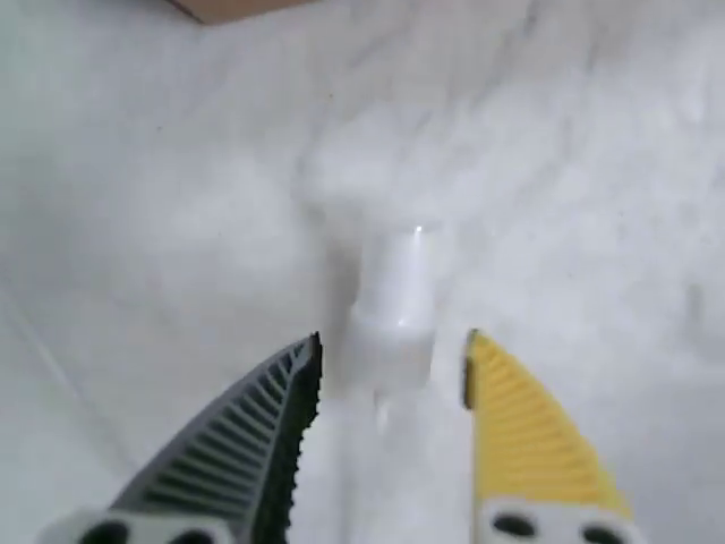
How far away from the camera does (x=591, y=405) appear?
148 mm

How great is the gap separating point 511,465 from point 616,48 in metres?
0.105

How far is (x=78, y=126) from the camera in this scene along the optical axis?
0.435 feet

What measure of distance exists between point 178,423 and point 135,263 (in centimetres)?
4.8

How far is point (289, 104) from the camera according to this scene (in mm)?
131

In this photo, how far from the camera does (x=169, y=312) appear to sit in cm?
14.2

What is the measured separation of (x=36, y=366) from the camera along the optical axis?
0.479 ft

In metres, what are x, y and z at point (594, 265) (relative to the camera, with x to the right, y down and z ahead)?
(0.063, -0.002, 0.140)

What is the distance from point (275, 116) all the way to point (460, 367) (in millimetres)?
85

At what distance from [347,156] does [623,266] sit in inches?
3.17

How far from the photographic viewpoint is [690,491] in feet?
0.507

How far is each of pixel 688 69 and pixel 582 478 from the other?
0.352 ft

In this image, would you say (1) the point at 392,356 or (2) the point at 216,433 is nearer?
(2) the point at 216,433

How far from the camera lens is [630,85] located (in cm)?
13.0

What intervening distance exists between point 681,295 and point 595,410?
4.0cm

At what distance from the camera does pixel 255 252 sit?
0.139m

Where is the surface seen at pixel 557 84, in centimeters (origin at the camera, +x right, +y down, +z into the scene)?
(4.9, -4.8, 13.0)

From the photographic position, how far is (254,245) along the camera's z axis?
0.139 meters

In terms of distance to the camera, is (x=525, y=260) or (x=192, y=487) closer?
(x=192, y=487)

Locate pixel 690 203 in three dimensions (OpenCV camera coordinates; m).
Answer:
(0.087, -0.019, 0.136)
